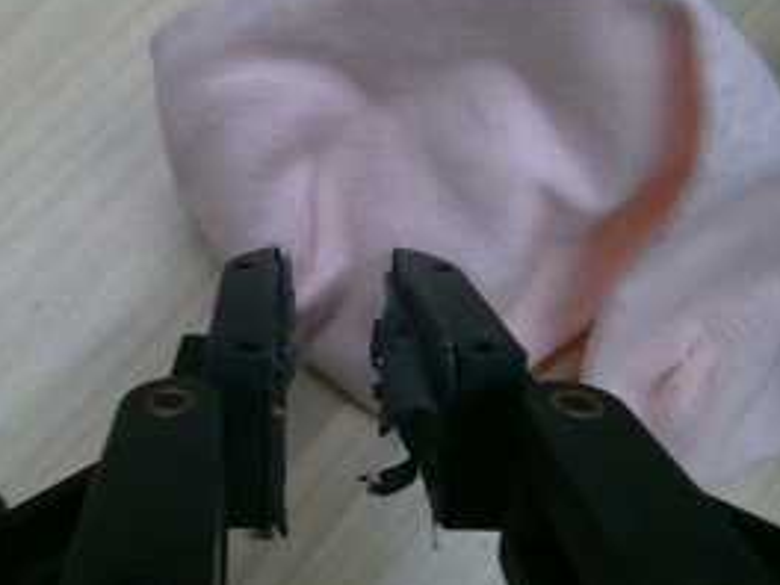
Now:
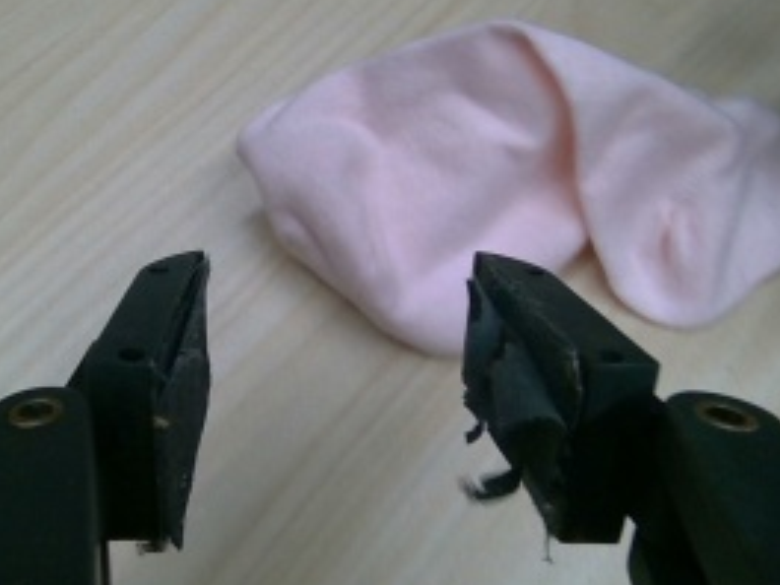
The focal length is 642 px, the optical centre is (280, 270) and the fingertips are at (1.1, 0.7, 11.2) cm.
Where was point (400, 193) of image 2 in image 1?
[370, 192]
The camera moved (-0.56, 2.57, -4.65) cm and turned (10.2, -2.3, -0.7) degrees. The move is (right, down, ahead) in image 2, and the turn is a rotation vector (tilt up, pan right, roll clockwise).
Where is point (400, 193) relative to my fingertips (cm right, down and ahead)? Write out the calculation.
Same point in image 1: (370, 192)
Lens distortion: small
Without the rotation = (370, 192) rotated by (-10.2, 2.3, 0.7) degrees = (396, 308)
Parallax in y = 308 - 193 = 115 px
Pixels from centre = 308 - 270 = 38 px
Depth = (focal length * move down - pixels from centre * move ahead) / parallax = (642 * 2.57 - 38 * (-4.65)) / 115 = (1649.94 - (-176.7)) / 115 = 1826.64 / 115 = 15.9 cm
Right of the camera = (x - centre x) * depth / focal length = (400 - 280) * 15.9 / 642 = 3.0 cm
Down from the camera = (y - centre y) * depth / focal length = (193 - 270) * 15.9 / 642 = -1.9 cm
From the fingertips = (right, down, depth) - fingertips = (3.0, -1.9, 15.9) - (1.1, 0.7, 11.2) = (1.9, -2.6, 4.7) cm
If I closed now, would that point be between the fingertips? no
